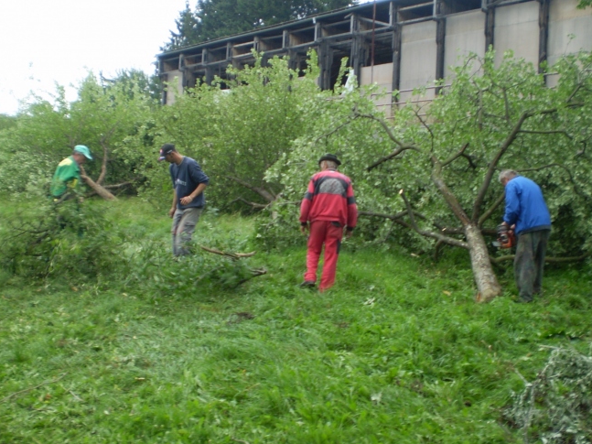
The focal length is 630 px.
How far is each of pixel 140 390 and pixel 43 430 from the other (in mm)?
698

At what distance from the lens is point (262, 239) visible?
10434 mm

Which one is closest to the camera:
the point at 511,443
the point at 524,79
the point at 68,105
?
the point at 511,443

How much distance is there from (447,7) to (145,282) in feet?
66.0

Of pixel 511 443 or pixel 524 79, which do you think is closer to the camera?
pixel 511 443

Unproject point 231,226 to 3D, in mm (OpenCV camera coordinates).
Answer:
(-1354, 96, 13231)

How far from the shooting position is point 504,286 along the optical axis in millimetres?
8091

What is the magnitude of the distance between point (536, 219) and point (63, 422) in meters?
5.31

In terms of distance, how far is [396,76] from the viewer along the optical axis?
24675mm

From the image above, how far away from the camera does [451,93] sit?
396 inches

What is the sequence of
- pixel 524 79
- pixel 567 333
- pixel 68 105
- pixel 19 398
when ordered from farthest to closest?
1. pixel 68 105
2. pixel 524 79
3. pixel 567 333
4. pixel 19 398

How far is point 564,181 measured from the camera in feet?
29.4

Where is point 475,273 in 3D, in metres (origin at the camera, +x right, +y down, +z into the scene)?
(2.22, 0.63, 7.72)

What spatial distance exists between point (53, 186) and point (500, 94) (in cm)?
670

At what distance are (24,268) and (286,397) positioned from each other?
5.30 m

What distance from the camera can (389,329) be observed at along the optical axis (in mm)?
5659

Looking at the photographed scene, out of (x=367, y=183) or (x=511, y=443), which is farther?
(x=367, y=183)

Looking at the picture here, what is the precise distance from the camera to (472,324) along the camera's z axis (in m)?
5.63

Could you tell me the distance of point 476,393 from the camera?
4.43 meters

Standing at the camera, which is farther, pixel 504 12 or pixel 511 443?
pixel 504 12

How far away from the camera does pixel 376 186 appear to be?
10264 mm

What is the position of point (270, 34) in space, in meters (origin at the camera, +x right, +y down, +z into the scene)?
(-1.29, -9.47, 31.90)

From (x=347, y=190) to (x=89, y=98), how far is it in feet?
50.1
